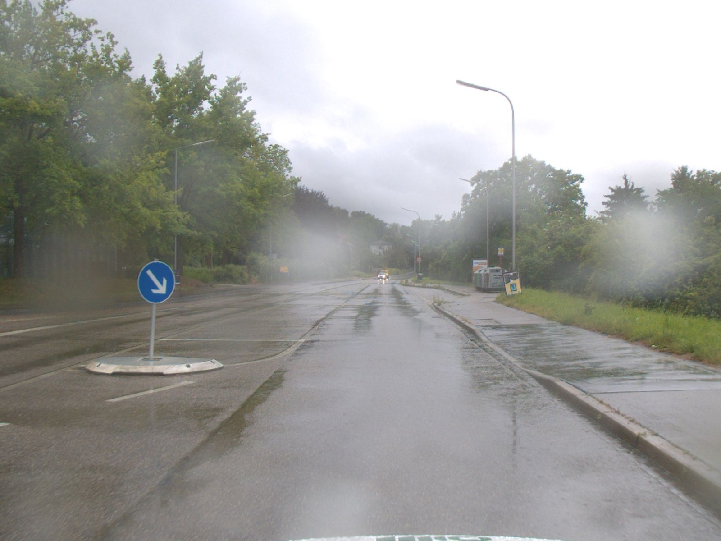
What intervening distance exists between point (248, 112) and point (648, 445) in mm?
48325

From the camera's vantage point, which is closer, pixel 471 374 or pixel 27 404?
pixel 27 404

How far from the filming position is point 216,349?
44.2 feet

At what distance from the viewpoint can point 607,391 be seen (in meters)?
8.21

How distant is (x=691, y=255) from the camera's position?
27.6 meters

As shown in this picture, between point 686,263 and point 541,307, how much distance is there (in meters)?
8.95

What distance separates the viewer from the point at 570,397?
28.1ft

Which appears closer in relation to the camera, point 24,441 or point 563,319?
point 24,441

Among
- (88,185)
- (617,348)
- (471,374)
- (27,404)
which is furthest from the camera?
(88,185)

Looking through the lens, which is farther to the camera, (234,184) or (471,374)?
(234,184)

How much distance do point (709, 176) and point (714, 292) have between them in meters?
43.2

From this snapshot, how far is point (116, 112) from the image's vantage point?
99.0 ft

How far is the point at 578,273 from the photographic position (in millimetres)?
44656

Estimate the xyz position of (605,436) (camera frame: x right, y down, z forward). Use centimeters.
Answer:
(226, 146, 662)

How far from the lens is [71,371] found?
34.2 feet

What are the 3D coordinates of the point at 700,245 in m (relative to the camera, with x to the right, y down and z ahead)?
(13.60, -0.93, 28.45)

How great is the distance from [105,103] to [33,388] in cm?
2293

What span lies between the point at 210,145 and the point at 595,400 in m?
44.9

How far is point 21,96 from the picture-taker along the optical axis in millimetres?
25656

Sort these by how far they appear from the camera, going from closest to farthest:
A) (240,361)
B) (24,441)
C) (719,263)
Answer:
(24,441) → (240,361) → (719,263)

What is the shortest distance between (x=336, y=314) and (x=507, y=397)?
15147 millimetres

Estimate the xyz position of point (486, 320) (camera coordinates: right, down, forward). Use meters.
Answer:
(3.28, 1.24, 18.76)

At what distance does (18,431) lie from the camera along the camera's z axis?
22.6 ft
